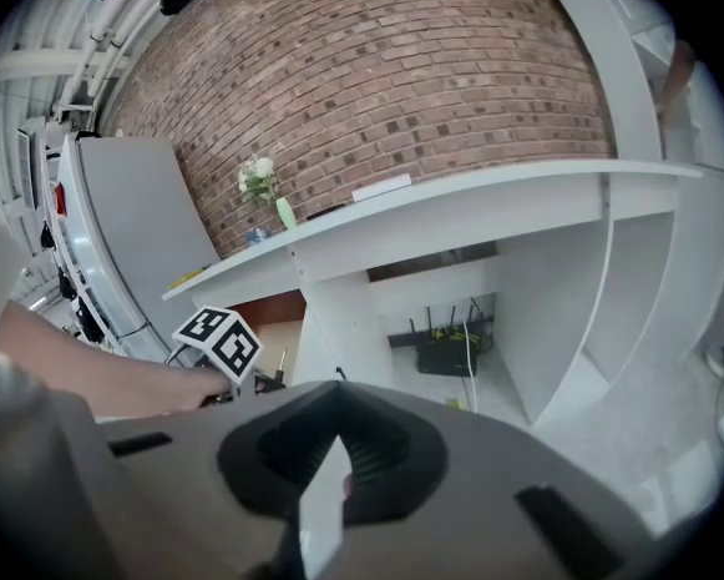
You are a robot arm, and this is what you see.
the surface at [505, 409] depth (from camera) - 51.7 cm.
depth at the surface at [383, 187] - 46.2 cm.
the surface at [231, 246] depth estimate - 85.2 cm.
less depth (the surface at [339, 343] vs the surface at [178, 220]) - The surface at [339, 343].
